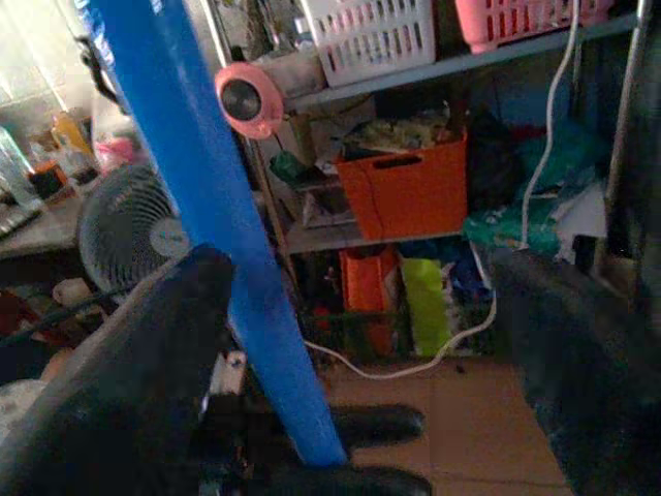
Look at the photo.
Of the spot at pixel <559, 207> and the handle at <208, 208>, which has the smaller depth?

the handle at <208, 208>

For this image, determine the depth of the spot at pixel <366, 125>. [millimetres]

approx. 1048 mm

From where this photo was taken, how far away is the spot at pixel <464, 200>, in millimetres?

approx. 870 mm

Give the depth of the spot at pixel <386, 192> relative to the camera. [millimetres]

approx. 895 mm

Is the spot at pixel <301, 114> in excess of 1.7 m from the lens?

nope

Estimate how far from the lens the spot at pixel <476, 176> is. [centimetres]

approx. 86.2 cm

